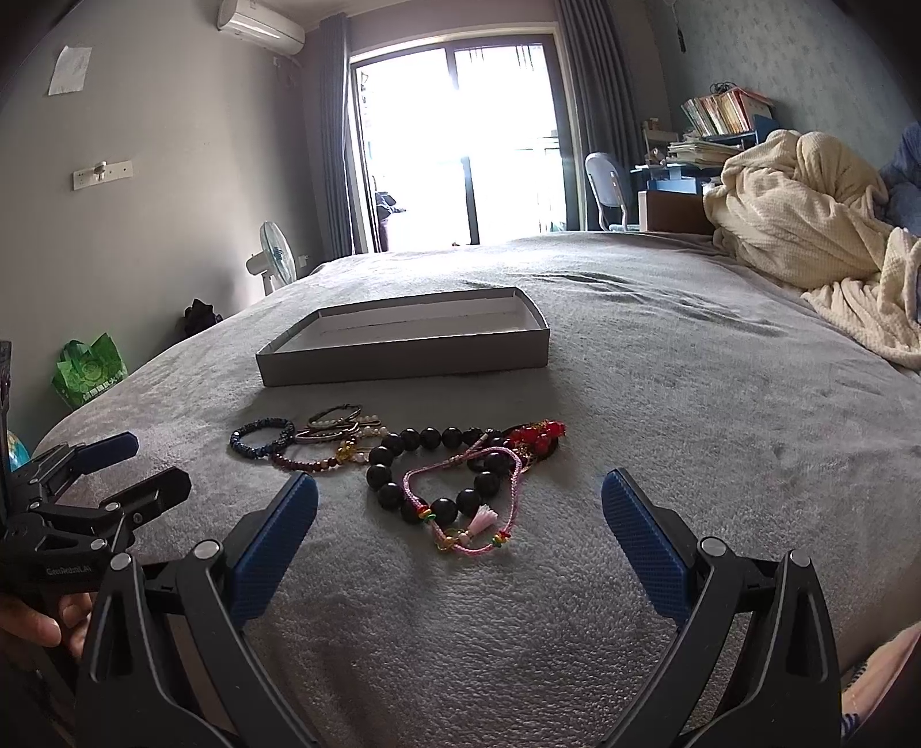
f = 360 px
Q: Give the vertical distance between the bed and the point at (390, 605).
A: 0.000 meters.
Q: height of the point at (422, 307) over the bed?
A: 0.017 meters.
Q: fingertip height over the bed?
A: 0.049 meters.
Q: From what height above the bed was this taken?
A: 0.138 meters.
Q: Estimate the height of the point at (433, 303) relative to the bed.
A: 0.021 meters.
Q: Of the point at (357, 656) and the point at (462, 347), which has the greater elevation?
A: The point at (462, 347).
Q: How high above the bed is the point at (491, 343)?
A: 0.027 meters.
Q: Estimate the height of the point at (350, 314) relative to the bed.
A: 0.018 meters.
